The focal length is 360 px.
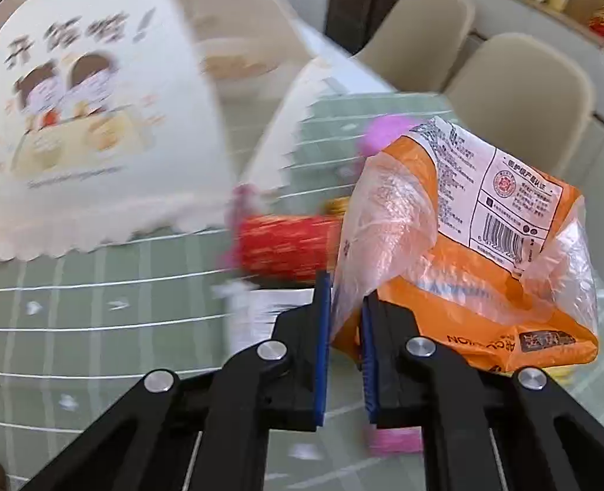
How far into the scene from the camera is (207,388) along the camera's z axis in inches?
2.98

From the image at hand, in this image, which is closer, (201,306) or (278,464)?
(278,464)

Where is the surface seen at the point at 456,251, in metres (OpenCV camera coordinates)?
(0.070, 0.004, 0.154)

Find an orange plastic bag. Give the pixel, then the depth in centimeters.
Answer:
(467, 242), 15.7 centimeters

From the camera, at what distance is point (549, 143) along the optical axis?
0.733 meters

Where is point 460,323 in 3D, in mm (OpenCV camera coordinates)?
(64, 34, 136)

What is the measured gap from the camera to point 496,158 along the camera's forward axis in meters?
0.167

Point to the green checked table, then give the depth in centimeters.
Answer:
(109,330), 27.8 centimeters

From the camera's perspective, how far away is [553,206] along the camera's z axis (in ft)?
0.525

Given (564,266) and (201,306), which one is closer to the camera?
(564,266)

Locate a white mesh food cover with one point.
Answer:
[91,130]

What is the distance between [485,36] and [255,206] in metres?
1.108

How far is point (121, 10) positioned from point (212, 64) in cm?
22.3

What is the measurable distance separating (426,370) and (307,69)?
603 mm

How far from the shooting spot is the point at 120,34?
0.286 m

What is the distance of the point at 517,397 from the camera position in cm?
6.1

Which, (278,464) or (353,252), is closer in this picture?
(353,252)

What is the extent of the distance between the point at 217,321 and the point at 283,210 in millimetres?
144

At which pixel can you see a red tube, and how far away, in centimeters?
(279,245), 29.3 centimeters

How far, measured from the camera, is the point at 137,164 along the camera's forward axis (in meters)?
0.332

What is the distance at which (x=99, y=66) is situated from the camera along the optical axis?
0.943 ft
